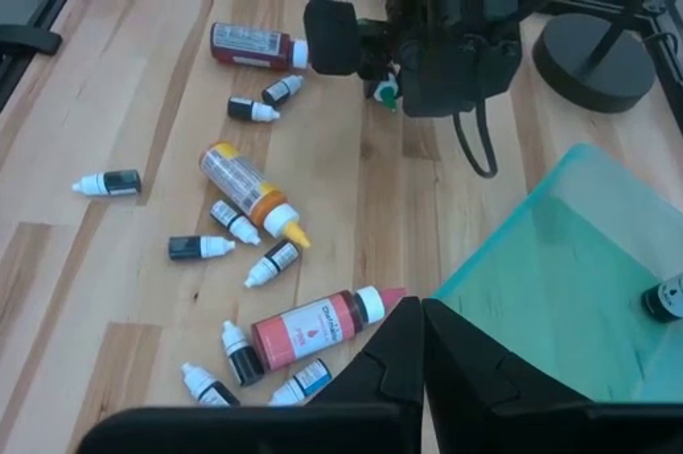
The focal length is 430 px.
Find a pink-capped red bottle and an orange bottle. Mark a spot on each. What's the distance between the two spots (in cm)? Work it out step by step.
Pink-capped red bottle: at (293, 334), depth ≈ 30.0 cm
Orange bottle: at (259, 198), depth ≈ 34.5 cm
Difference across the image ≈ 10.6 cm
Depth difference = 34.5 - 30.0 = 4.5 cm
Total distance = √(difference across the image² + depth difference²) = √(10.6² + 4.5²) = 11.5 cm
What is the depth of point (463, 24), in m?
0.252
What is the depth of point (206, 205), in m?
0.370
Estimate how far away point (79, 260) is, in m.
0.329
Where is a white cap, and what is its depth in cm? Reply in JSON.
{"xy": [370, 297], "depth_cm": 32.6}
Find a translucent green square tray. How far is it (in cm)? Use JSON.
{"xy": [593, 239], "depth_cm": 42.8}
